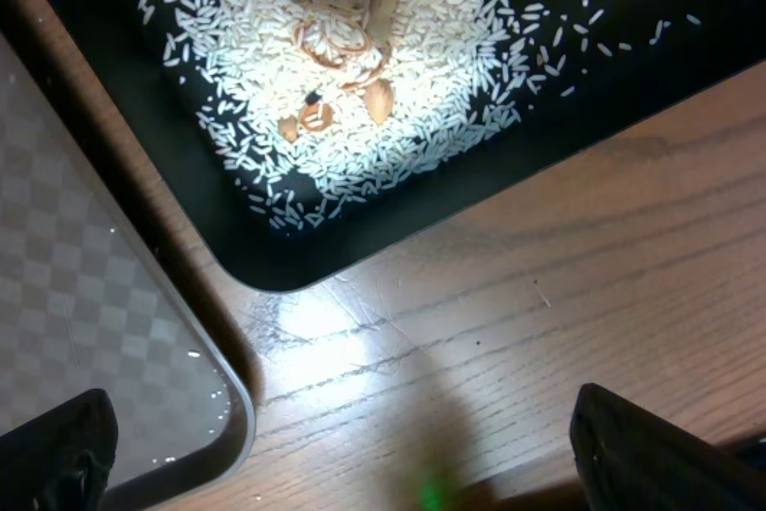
Operator: Figure out whether the black tray located at (746, 30) lies left or right of the hand.
Robot: right
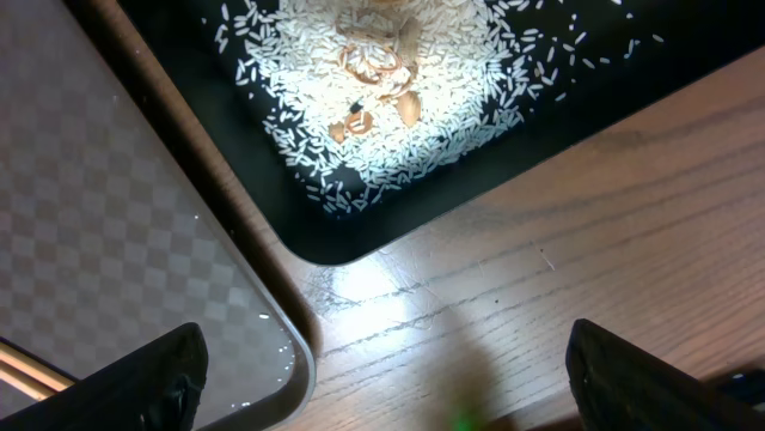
Operator: Figure out whether the black tray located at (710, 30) lies left or right of the hand.
Robot: right
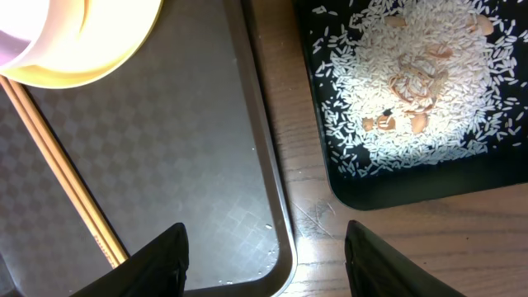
Operator: Figure out whether the white bowl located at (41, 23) lies left or right of the hand.
Robot: left
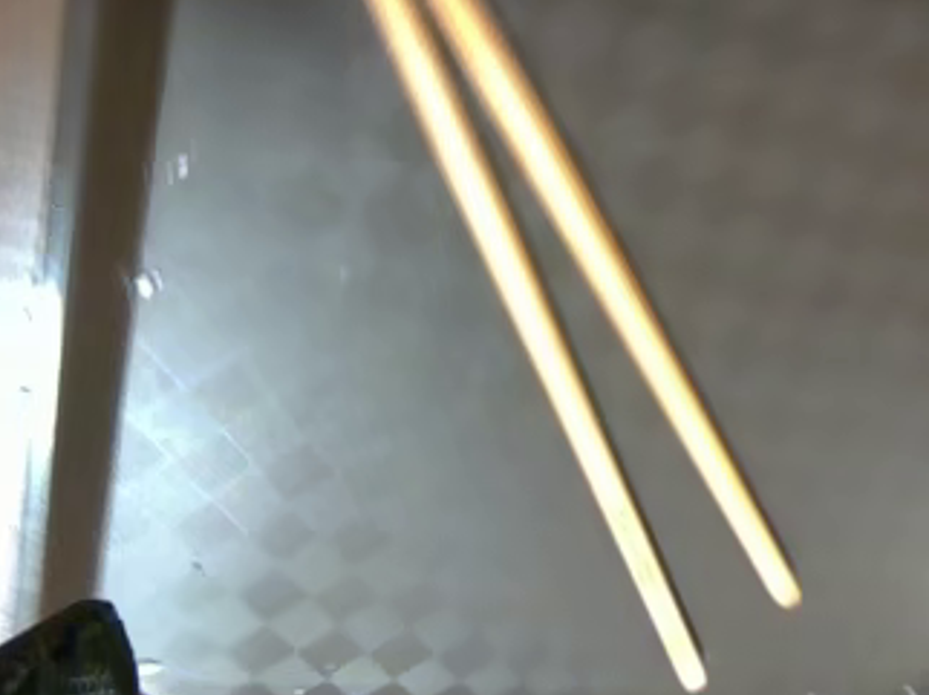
Operator: Figure out whether the chopstick located at (425, 79) lies left or right of the hand.
Robot: left
